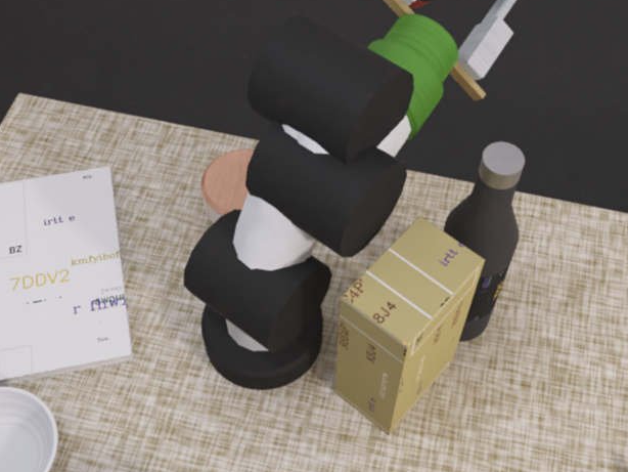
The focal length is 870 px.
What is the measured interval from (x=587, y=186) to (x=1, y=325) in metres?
1.299

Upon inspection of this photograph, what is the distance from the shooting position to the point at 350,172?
599mm

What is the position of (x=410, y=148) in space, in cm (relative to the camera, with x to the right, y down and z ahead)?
(20.2, -18.2, 181.2)

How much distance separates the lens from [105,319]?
0.790 metres

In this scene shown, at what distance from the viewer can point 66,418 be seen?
0.750 m

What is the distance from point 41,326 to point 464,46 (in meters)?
0.445

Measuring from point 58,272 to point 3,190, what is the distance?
0.117 meters

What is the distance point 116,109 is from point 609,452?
139.5 cm

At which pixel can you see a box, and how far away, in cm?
(404, 323), 60.6 cm

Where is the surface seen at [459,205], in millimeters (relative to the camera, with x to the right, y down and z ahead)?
(115, -24, 679)

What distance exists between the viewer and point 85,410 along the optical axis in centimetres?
75.4

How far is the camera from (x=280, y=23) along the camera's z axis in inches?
79.32

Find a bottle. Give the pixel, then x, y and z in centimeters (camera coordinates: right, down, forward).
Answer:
(489,228), at (13.3, -0.5, 65.5)

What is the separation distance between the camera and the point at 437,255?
0.637 m

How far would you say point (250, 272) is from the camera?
2.188 ft

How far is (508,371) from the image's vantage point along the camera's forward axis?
77.5cm
